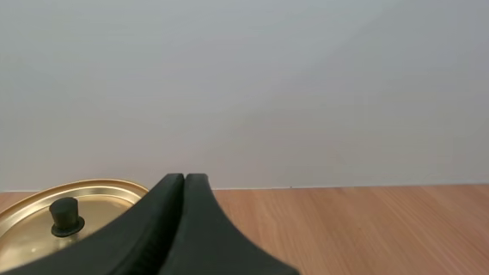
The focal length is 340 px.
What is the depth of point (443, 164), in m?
0.52
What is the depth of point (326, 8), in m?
0.45
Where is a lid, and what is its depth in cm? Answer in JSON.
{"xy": [19, 241], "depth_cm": 28.7}
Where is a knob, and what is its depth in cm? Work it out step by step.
Pixel: (66, 217)
Endpoints: (58, 199), (71, 235)
Size in the image = sqrt((71 - 58)^2 + (235 - 199)^2) = 38 px
Physical size: about 3.3 cm
Distance from the camera = focal length * physical size / size in the image = 340 * 3.3 / 38 = 29.5 cm
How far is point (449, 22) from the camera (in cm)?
45.8
